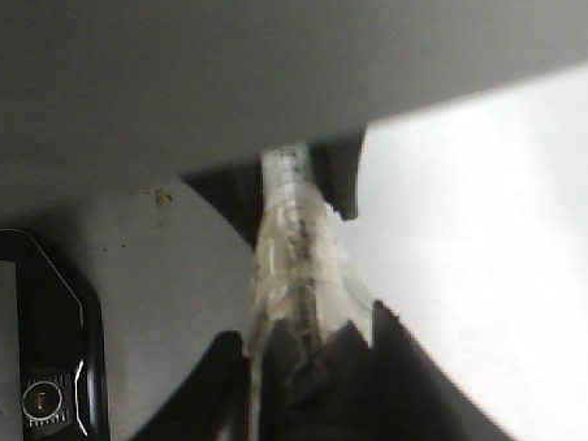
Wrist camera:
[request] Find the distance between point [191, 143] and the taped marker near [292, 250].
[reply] Roughly 1.2 inches.
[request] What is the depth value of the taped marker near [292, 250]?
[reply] Close to 5.3 inches.
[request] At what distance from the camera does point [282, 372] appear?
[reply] The depth is 4.4 inches.
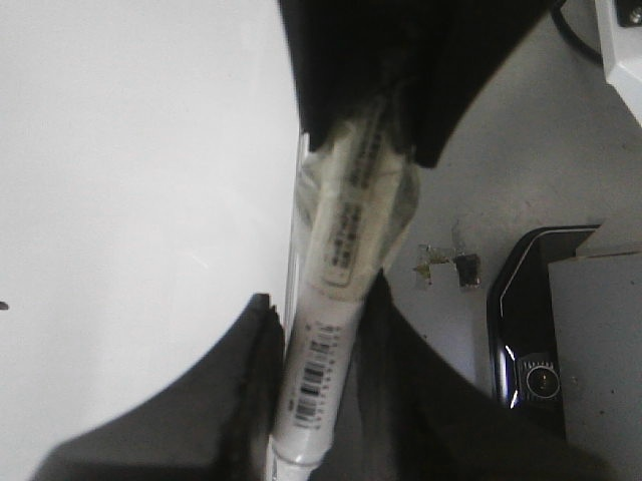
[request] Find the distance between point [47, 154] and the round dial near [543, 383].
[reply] Roughly 31.3 inches.
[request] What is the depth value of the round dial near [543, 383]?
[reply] Close to 31.9 inches.
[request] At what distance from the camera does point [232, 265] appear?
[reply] The depth is 14.3 inches.
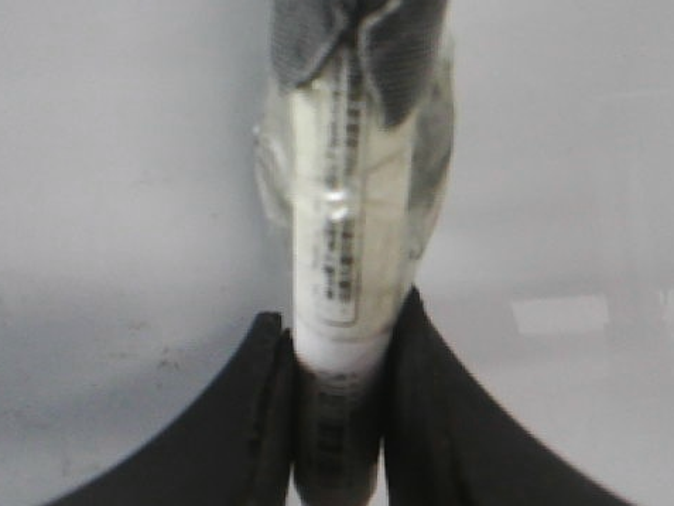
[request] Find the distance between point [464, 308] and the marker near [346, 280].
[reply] Roughly 2.3 inches.
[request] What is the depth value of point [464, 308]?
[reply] Close to 5.8 inches.
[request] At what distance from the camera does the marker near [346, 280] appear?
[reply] The depth is 3.7 inches.
